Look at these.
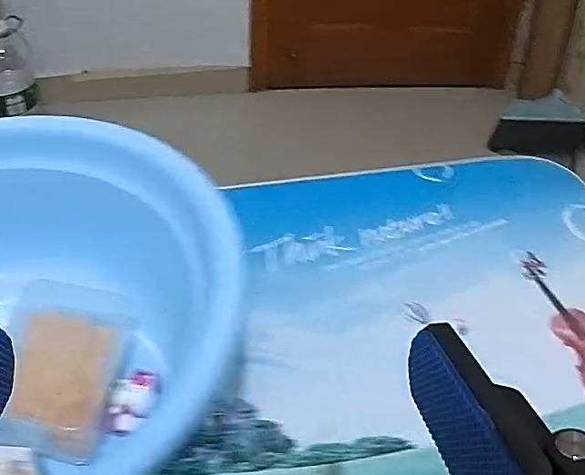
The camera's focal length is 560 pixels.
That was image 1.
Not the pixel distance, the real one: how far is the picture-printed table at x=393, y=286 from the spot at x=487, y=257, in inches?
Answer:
3.2 inches
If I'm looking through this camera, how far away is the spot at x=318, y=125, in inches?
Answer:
62.4 inches
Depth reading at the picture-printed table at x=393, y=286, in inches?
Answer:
14.1 inches
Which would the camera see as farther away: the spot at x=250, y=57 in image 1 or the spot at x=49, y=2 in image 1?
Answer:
the spot at x=250, y=57 in image 1
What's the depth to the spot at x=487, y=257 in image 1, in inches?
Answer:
15.2 inches
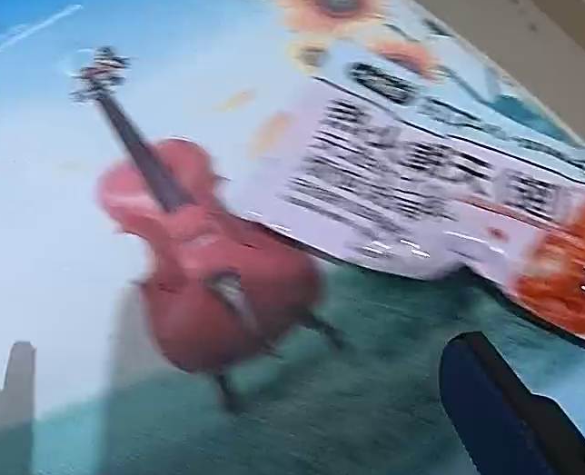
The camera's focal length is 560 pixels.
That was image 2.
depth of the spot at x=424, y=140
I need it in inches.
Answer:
6.6 inches
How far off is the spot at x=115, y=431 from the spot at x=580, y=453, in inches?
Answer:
4.0 inches
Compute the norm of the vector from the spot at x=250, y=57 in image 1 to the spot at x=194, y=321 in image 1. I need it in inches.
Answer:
59.8 inches
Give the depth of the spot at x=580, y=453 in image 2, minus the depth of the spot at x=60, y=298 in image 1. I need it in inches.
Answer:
-9.3 inches
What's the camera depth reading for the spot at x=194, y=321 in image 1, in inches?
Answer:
8.9 inches
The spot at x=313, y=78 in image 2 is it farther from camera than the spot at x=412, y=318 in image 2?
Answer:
yep
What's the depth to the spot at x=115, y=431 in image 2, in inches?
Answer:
4.9 inches
